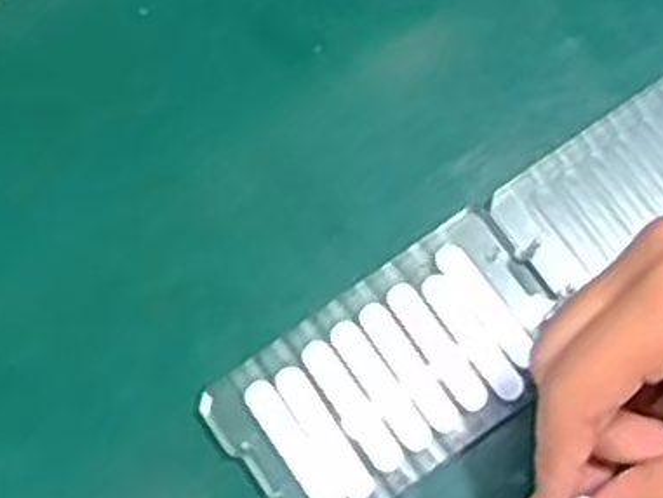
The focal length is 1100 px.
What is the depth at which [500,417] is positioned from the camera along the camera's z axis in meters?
0.38

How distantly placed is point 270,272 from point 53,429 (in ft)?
0.31

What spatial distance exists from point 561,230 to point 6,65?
0.22 m

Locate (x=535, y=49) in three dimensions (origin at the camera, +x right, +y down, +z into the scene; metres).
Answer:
(0.079, -0.077, 0.420)

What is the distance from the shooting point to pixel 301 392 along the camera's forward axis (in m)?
0.38

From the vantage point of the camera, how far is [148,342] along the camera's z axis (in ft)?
1.31

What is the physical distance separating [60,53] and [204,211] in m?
0.09

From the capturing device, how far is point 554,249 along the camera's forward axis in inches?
15.46

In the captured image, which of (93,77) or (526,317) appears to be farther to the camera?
(93,77)

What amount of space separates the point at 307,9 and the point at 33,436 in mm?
188

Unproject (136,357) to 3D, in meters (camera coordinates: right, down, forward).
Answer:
(-0.069, 0.039, 0.399)

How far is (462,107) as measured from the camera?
0.42 m

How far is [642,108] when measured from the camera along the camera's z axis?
410 mm

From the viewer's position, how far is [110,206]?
0.41 metres

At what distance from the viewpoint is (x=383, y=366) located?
0.38 metres

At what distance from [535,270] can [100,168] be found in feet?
0.54

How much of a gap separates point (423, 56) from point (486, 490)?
164 mm

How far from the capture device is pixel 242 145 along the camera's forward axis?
42.0 centimetres

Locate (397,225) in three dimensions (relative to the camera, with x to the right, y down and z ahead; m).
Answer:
(0.025, -0.009, 0.405)
